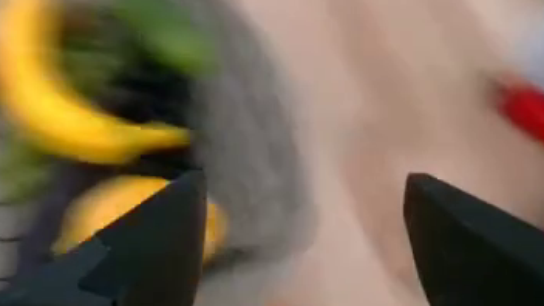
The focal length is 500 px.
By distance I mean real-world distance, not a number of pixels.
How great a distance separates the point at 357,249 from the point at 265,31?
0.690ft

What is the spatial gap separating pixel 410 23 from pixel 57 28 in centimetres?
31.8

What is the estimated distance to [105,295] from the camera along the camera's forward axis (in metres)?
0.057

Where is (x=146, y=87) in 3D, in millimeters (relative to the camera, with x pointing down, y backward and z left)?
(-48, -353, 90)

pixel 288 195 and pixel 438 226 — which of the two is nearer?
pixel 438 226

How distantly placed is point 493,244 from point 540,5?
51.1 centimetres

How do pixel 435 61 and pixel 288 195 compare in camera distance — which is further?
pixel 435 61

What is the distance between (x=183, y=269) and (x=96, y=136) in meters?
0.248

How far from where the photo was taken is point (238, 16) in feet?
1.505

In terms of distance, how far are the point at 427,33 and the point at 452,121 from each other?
93 millimetres

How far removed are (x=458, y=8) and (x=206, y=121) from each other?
27.6cm

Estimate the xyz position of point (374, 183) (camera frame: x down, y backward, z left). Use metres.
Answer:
(0.024, -0.417, -0.085)

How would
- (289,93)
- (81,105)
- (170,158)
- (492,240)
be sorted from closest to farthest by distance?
(492,240)
(81,105)
(170,158)
(289,93)

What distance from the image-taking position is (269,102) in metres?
0.431

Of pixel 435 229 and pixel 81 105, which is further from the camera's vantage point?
pixel 81 105

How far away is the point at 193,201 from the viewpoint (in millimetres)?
88

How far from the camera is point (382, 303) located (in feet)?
1.260

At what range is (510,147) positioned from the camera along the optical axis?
43.8 cm

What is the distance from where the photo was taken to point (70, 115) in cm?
31.1

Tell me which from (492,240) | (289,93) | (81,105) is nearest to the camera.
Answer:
(492,240)

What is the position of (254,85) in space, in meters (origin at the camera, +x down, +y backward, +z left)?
(-0.060, -0.435, 0.016)

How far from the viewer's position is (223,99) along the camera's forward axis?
42.8 cm

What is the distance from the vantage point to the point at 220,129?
0.417 meters
